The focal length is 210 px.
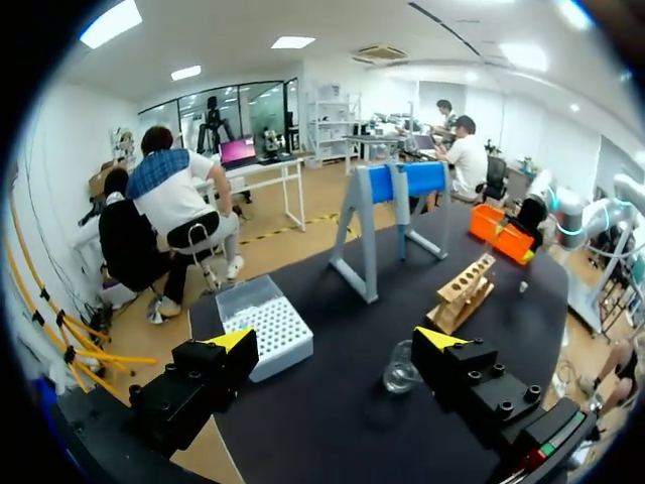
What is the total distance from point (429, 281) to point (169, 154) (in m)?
1.255

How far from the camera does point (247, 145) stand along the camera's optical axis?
5.797 feet

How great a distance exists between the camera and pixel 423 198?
56.9 centimetres

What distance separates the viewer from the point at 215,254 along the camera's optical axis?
1.832 metres

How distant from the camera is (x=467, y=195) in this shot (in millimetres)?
1824

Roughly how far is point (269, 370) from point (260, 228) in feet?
6.922

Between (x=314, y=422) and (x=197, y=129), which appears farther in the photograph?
(x=197, y=129)

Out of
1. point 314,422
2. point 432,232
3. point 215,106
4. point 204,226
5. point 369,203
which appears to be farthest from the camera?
point 215,106

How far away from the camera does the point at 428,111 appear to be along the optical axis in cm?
468.3

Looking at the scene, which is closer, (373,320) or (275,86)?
(373,320)

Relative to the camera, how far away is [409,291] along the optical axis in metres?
0.481

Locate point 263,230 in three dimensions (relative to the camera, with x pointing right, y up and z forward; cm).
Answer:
(-74.9, 23.7, 220.9)

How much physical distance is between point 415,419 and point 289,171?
433.0 centimetres

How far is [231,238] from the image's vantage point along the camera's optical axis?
1.491 meters

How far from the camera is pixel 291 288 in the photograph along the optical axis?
491 mm

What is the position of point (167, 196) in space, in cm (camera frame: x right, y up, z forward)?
(-79.9, 27.2, 77.9)

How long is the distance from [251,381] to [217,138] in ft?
9.895

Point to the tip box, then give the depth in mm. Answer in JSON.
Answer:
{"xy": [267, 338], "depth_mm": 310}

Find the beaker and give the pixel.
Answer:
(401, 367)
